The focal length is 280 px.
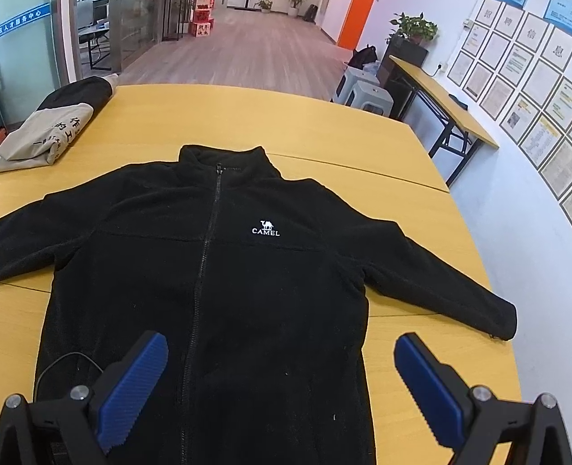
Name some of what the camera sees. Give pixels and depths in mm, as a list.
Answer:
- narrow wooden desk [439,98]: 1674 mm
- zipper [202,264]: 446 mm
- white logo [265,229]: 519 mm

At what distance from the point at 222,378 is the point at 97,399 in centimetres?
32.5

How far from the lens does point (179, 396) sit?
311 mm

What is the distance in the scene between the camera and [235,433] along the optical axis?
296 mm

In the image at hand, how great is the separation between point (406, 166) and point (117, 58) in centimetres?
344.8

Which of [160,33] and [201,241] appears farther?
[160,33]

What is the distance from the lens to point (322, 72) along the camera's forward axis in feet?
10.84

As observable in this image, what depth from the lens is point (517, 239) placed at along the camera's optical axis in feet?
4.33

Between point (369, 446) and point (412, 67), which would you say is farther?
point (412, 67)

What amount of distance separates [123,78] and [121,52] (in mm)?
482

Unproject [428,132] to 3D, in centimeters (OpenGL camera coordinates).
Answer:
(132.2, 95.8, -224.8)

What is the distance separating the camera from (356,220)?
58.3 centimetres

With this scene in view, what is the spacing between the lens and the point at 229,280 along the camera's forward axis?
440 mm

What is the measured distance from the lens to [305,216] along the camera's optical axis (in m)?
0.56

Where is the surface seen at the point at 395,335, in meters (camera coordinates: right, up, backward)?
(0.197, -0.179, -0.446)

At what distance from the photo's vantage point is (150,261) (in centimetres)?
42.5

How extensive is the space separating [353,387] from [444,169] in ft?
7.41
